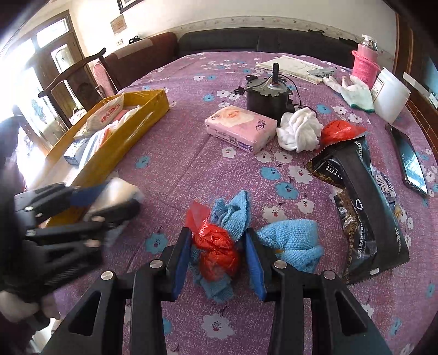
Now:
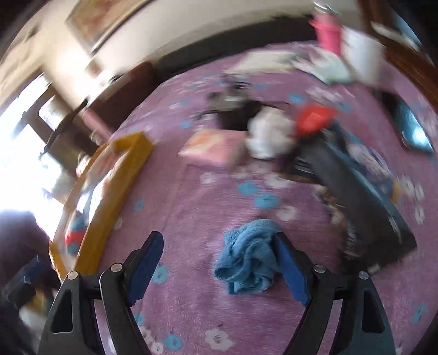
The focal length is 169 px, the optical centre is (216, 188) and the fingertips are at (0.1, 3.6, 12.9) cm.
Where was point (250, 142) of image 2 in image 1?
[282, 132]
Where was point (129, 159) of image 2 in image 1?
[142, 114]
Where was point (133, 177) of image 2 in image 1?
[139, 133]
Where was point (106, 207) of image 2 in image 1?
[103, 156]
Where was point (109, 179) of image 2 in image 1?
[113, 129]
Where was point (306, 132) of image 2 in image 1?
[341, 140]
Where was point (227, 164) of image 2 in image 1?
[254, 145]
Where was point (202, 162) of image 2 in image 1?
[228, 135]
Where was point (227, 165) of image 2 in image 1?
[254, 146]
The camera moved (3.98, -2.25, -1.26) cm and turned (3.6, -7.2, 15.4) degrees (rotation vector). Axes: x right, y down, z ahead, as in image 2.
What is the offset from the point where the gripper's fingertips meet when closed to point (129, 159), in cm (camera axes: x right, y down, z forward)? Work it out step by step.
Same point in image 1: (142, 114)
Lens distortion: large, but it mostly cancels out here
With the camera's turn undone = (142, 114) rotated by (-3.6, 7.2, -15.4) degrees = (153, 147)
Disparity in x = 153 - 129 = 24 px
Pixels from centre = 153 - 216 = -63 px
Depth = (focal length * move right - pixels from centre * move ahead) / disparity = (169 * 3.98 - (-63) * (-1.26)) / 24 = (672.62 - 79.38) / 24 = 593.24 / 24 = 24.7 cm
Right of the camera ~ -14.2 cm
Down from the camera ~ -4.8 cm
From the fingertips = (right, down, depth) - fingertips = (-14.2, -4.8, 24.7) - (0.1, 3.6, 12.9) = (-14.3, -8.4, 11.8) cm
Between the fingers? no
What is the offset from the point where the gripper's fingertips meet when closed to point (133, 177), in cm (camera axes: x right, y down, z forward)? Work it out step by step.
Same point in image 1: (139, 133)
Lens distortion: large, but it mostly cancels out here
With the camera's turn undone = (139, 133) rotated by (-3.6, 7.2, -15.4) degrees = (155, 165)
Disparity in x = 155 - 133 = 22 px
Pixels from centre = 155 - 216 = -61 px
Depth = (focal length * move right - pixels from centre * move ahead) / disparity = (169 * 3.98 - (-61) * (-1.26)) / 22 = (672.62 - 76.86) / 22 = 595.76 / 22 = 27.1 cm
Right of the camera ~ -14.7 cm
Down from the camera ~ -2.0 cm
From the fingertips = (right, down, depth) - fingertips = (-14.7, -2.0, 27.1) - (0.1, 3.6, 12.9) = (-14.8, -5.6, 14.2) cm
Between the fingers? no
